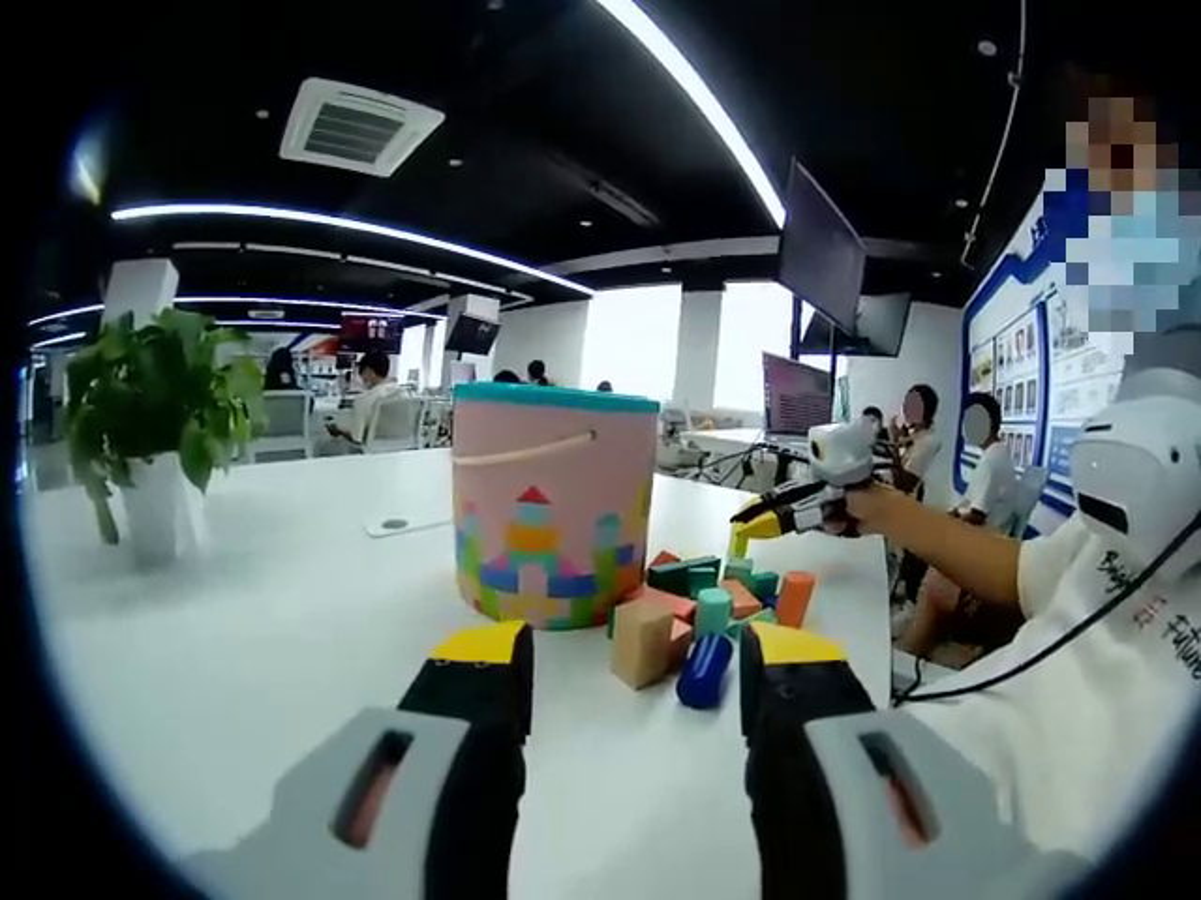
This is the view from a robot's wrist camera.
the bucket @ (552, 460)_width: 17.1 centimeters
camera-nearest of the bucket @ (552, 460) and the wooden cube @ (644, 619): the wooden cube
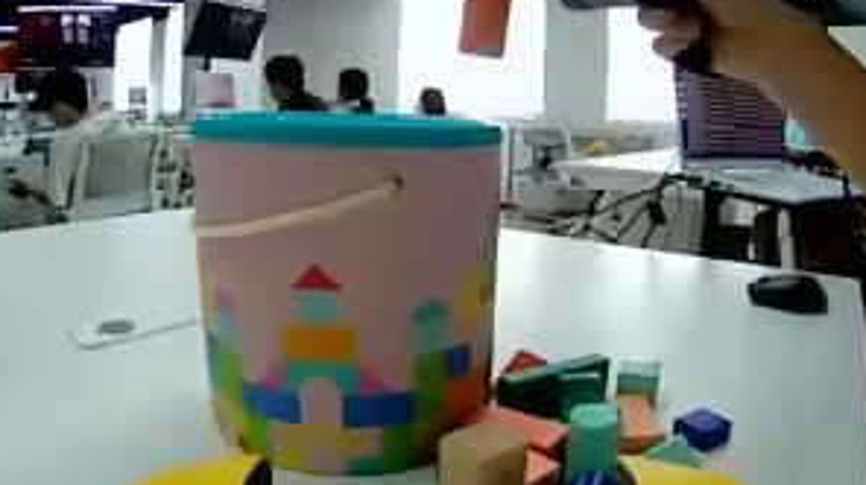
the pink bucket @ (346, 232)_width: 17.0 centimeters
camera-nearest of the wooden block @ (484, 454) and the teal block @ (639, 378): the wooden block
